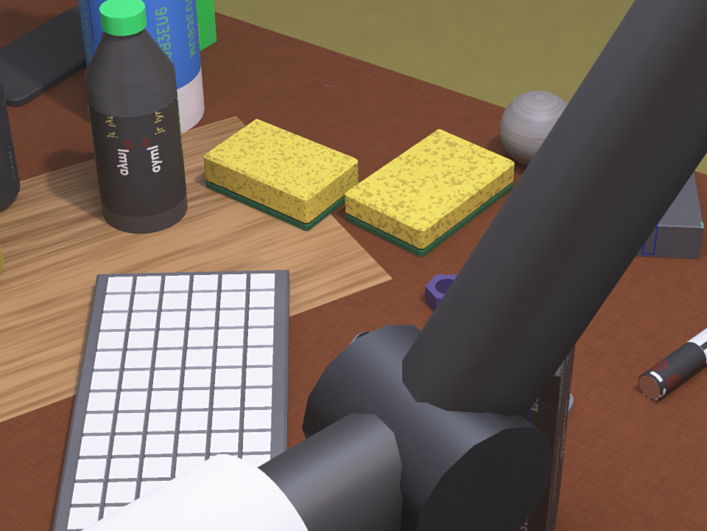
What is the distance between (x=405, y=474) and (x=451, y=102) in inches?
29.33

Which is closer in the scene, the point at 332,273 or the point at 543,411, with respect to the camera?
the point at 543,411

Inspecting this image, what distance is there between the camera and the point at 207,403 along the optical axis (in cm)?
91.8

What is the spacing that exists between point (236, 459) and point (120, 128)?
57.3cm

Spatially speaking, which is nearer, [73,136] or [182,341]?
[182,341]

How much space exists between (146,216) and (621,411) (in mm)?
363

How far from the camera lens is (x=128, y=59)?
101.0cm

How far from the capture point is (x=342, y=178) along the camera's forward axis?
1.094 m

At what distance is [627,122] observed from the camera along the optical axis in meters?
0.478

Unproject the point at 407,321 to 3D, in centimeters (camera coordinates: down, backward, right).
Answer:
(3.7, -100.4, 3.6)

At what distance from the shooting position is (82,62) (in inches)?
49.74

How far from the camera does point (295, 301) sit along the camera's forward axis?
102.1 centimetres

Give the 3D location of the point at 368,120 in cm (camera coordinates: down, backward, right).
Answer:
(-11.4, -120.0, 1.2)

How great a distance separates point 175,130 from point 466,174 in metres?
0.211

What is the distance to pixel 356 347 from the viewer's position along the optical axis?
1.768 feet

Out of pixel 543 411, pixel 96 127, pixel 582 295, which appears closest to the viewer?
pixel 582 295

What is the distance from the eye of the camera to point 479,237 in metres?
1.077
